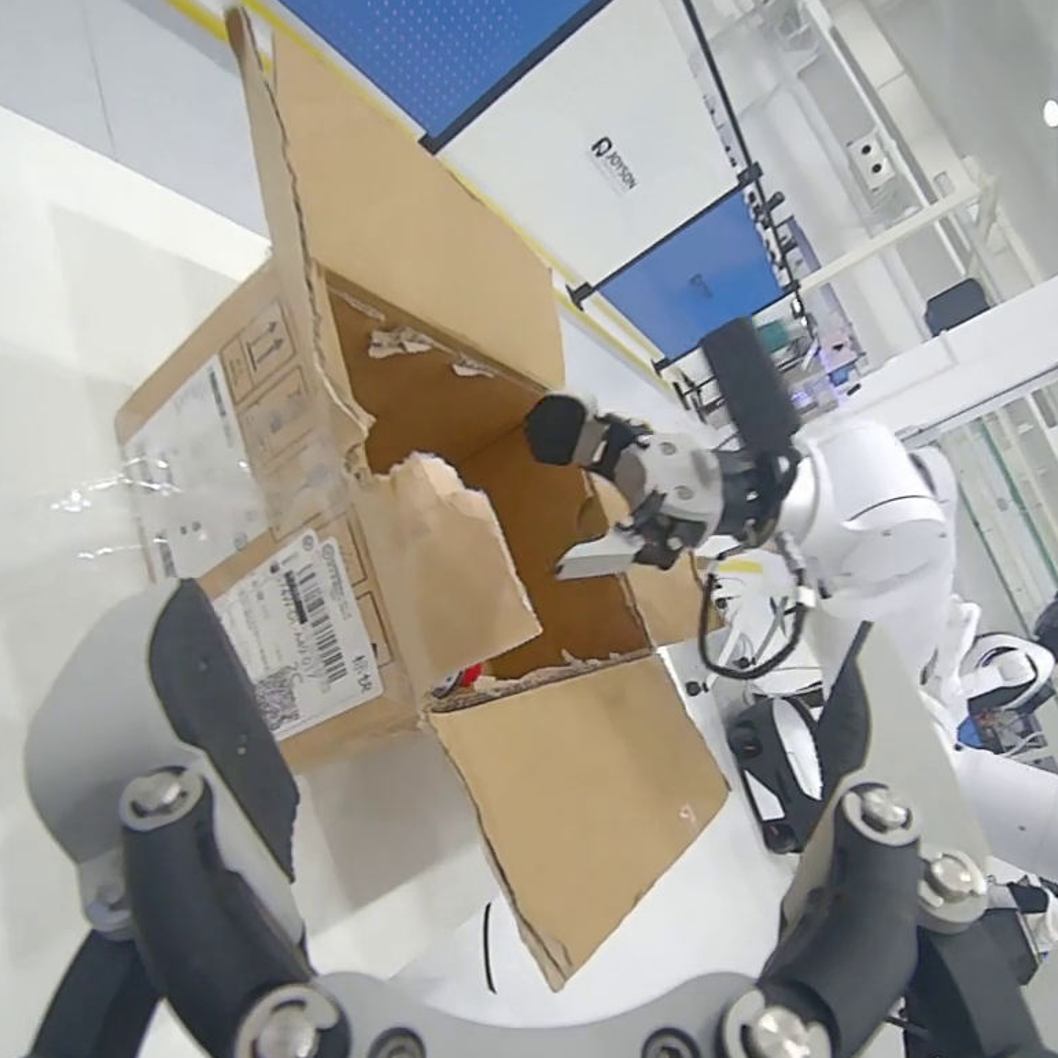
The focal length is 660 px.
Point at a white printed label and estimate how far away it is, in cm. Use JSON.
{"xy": [292, 622], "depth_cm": 30.7}
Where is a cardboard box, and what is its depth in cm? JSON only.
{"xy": [408, 405], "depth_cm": 48.8}
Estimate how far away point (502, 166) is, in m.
2.693
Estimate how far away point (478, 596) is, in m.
0.196
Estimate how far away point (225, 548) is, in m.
0.330
